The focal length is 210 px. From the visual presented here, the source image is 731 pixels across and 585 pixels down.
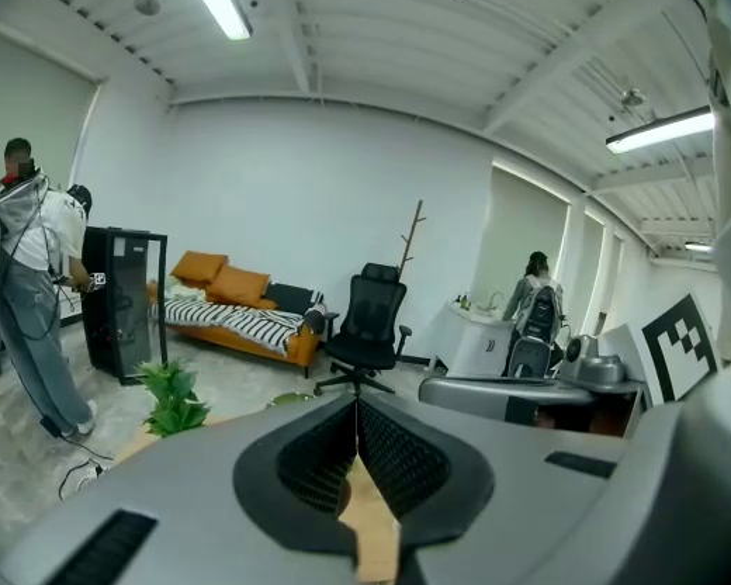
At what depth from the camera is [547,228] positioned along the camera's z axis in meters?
2.28

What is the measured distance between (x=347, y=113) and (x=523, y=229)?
245.6cm

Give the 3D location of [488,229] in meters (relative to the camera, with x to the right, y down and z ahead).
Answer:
(1.419, -0.714, 2.222)

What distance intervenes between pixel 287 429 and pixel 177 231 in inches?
115.68

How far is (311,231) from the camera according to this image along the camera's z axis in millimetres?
2093

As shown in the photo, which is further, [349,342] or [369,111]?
[369,111]

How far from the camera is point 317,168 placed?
1.97 m

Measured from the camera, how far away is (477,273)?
7.509 ft

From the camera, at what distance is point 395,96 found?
1728mm

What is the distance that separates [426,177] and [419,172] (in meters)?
0.10

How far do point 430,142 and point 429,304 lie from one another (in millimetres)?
1774

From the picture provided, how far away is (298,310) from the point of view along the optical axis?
82.45 inches

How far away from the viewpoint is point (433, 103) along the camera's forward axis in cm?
175.0

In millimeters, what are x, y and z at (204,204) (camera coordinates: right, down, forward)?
(-1793, -984, 1924)

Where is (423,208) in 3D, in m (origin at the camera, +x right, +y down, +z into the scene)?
(0.614, -0.873, 2.106)

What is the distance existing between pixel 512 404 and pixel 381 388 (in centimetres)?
172.6

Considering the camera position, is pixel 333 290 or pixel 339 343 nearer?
pixel 339 343

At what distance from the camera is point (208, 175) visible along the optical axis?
6.134 ft

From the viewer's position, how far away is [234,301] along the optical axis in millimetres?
1857

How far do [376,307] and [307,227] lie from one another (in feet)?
3.53

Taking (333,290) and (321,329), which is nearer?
(321,329)
